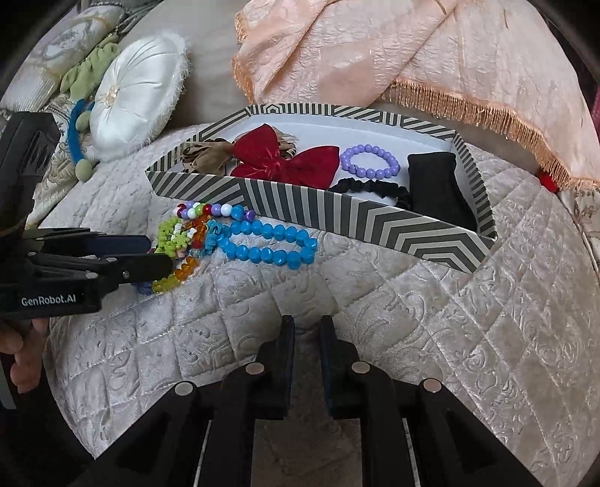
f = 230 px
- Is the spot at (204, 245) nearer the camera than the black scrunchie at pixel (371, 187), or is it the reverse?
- the spot at (204, 245)
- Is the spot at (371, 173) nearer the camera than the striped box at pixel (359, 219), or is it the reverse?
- the striped box at pixel (359, 219)
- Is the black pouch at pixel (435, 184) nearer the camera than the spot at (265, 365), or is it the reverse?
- the spot at (265, 365)
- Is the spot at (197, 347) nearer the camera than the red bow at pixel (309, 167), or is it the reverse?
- the spot at (197, 347)
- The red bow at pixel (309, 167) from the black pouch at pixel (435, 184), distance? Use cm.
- 10.7 cm
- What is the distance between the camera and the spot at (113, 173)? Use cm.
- 34.1 cm
